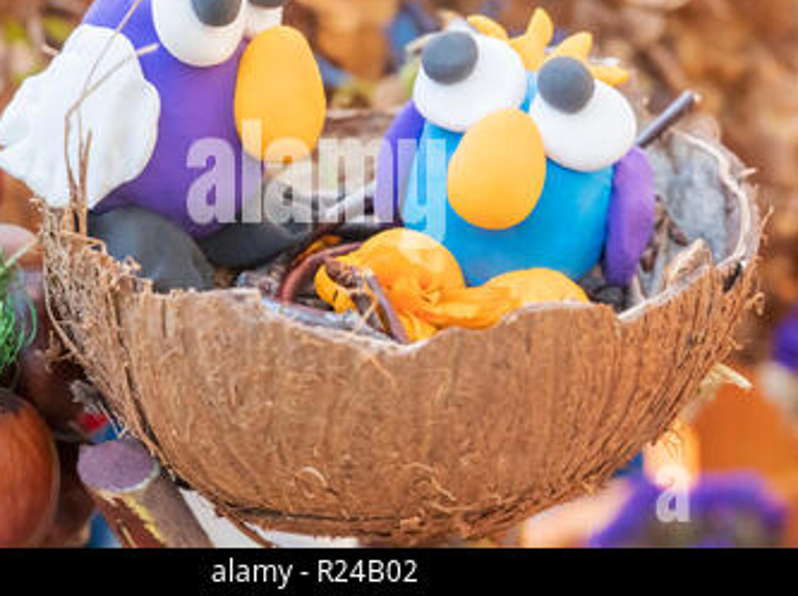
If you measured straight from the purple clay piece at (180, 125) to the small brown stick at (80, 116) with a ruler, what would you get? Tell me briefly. 0.017 m or so.
